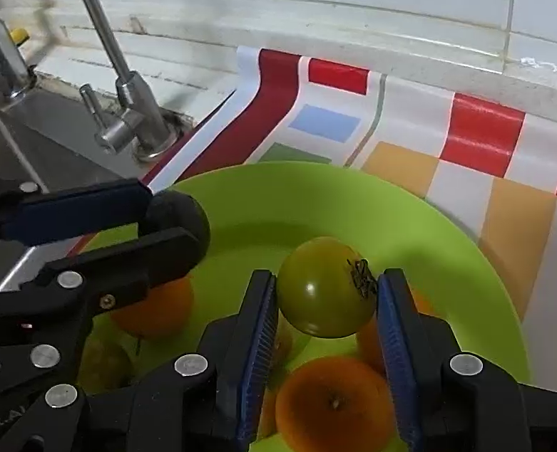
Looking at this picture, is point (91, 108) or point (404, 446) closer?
point (404, 446)

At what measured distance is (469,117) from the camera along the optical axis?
0.223m

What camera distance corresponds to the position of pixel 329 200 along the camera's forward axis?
21.0cm

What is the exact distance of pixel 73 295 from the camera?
4.22 inches

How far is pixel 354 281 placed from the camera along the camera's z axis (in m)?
0.116

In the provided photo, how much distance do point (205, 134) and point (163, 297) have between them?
0.145 metres

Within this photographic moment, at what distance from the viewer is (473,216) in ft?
0.675

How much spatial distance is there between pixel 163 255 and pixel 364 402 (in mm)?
79

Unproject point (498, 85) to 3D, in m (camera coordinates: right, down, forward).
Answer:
(0.119, -0.074, 0.207)

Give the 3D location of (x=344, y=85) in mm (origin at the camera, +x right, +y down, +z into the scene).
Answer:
(40, -88, 262)

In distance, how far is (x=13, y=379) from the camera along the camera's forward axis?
8.0cm

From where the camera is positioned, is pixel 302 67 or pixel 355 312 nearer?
pixel 355 312

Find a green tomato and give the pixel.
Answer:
[324, 294]

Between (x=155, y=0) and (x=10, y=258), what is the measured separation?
0.795 feet

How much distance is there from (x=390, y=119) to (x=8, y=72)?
1.396 feet

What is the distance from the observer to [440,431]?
0.069 meters

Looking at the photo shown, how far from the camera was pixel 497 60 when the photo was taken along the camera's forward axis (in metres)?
0.206

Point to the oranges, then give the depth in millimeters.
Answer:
(335, 408), 133 millimeters

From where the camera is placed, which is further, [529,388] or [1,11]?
[1,11]
